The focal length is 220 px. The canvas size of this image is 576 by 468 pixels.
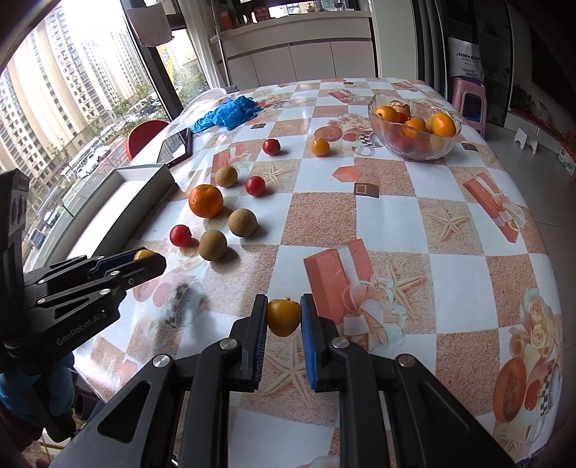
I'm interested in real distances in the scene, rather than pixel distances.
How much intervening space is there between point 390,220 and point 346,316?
96 millimetres

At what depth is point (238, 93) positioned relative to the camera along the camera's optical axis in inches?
21.95

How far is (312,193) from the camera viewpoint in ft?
0.719

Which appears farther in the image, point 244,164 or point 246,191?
point 244,164

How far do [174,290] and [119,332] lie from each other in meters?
0.084

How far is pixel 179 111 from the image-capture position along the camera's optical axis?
1.178 meters

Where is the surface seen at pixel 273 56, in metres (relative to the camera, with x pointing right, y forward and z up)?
(-0.065, 1.137, 1.339)

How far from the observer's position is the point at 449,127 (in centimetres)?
17.7

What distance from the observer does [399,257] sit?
0.159m

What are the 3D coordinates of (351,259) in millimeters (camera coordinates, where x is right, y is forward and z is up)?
(54, 168, -11)

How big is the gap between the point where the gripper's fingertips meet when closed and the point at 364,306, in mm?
59

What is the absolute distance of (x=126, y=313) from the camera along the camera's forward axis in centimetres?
18.3

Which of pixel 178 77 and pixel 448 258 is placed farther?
pixel 178 77

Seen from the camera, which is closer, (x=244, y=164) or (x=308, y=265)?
(x=308, y=265)

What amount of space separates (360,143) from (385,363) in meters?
0.273

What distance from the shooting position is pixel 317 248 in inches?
7.09

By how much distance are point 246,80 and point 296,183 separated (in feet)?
5.341

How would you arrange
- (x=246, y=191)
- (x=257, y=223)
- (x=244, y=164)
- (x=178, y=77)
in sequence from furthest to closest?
(x=178, y=77)
(x=244, y=164)
(x=246, y=191)
(x=257, y=223)

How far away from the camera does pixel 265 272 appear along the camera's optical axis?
17.7cm

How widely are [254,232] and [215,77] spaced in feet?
5.708

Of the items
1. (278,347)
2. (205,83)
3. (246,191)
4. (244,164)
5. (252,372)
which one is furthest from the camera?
(205,83)

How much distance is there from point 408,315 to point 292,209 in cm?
14.1

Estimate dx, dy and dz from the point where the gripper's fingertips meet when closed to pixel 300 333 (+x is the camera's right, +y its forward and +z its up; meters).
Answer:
(0.011, 0.014, -0.023)

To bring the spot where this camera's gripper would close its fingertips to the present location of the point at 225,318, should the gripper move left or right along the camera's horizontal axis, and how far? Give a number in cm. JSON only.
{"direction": "left", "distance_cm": 4.5}

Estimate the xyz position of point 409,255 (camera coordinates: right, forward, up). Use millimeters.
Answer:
(102, 158, -7)

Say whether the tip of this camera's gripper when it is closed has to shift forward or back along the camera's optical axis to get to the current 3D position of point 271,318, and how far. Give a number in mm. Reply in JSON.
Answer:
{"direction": "back", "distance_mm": 22}

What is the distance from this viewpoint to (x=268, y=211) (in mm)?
218
